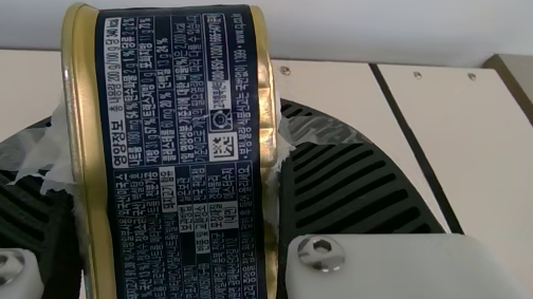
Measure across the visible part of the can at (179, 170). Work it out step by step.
Real span ≈ 4.6 cm
Edge pixels: (74, 182), (275, 160)
Span in pixels = √((275 − 74)² + (182 − 160)²) = 202 px
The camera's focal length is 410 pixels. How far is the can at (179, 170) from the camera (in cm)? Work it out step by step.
Distance from the camera = focal length × real span ÷ span in pixels = 410 × 4.6 ÷ 202 = 9.3 cm
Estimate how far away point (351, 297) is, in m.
0.06
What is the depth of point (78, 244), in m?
0.09
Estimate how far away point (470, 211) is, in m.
0.51
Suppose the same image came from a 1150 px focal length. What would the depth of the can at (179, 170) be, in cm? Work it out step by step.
Distance from the camera = focal length × real span ÷ span in pixels = 1150 × 4.6 ÷ 202 = 26.2 cm
